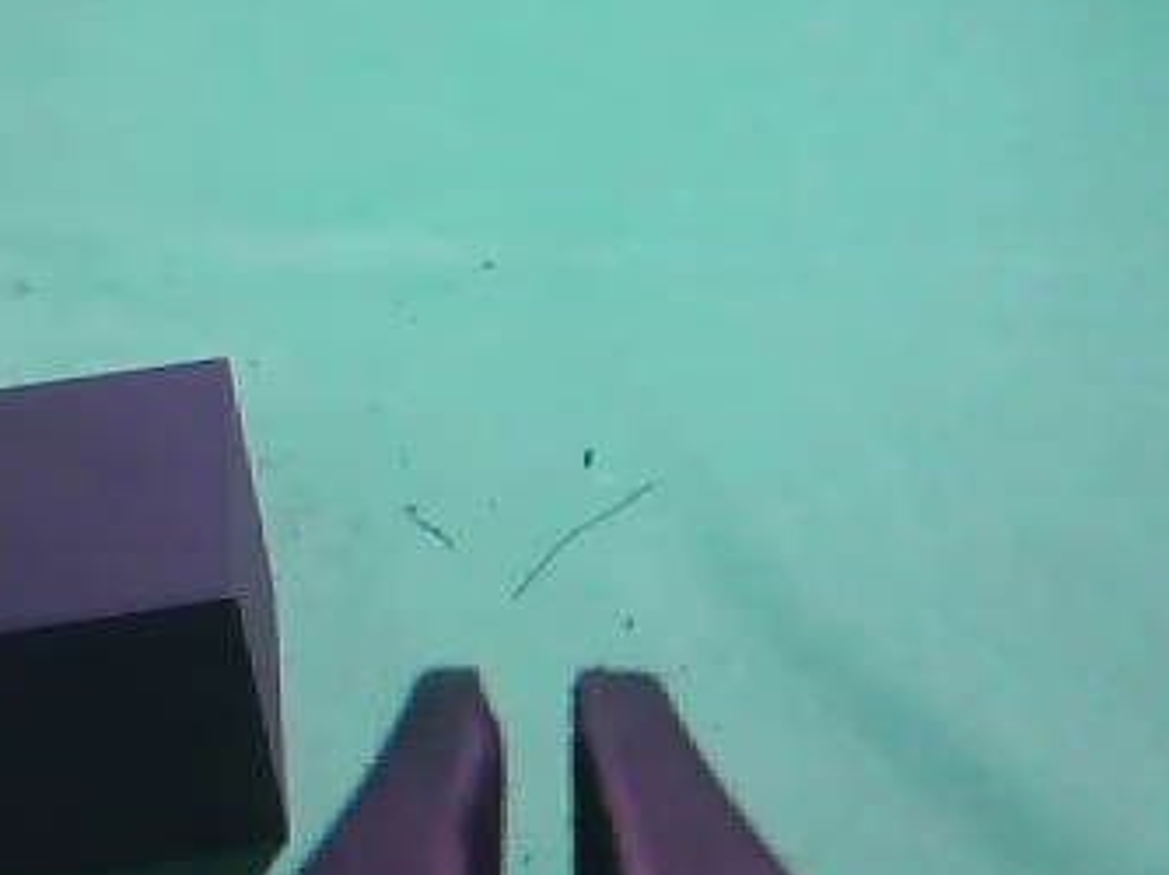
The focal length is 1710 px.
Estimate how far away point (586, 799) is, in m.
0.098
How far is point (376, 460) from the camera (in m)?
0.340
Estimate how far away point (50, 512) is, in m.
0.253
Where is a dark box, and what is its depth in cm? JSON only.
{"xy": [57, 645], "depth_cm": 23.6}
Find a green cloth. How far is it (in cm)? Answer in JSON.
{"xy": [1044, 166], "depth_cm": 41.0}
